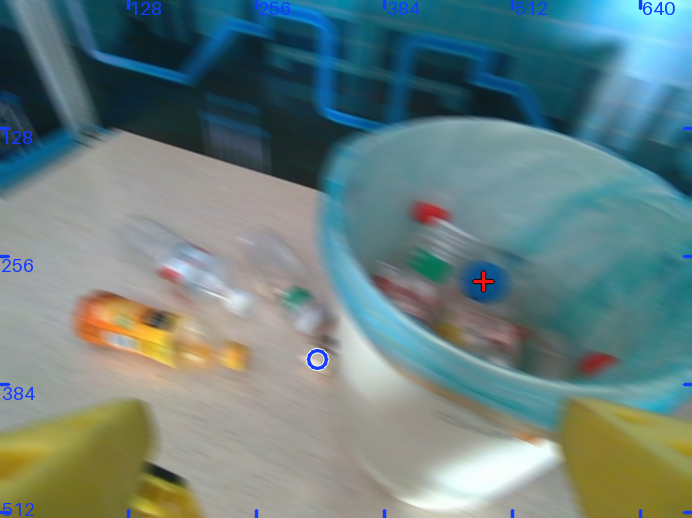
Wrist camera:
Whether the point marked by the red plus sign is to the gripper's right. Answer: Yes.
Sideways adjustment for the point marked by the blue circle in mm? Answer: Left 39 millimeters.
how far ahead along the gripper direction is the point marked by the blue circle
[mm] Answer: 332 millimeters.
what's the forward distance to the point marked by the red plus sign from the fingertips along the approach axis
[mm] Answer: 207 millimeters.
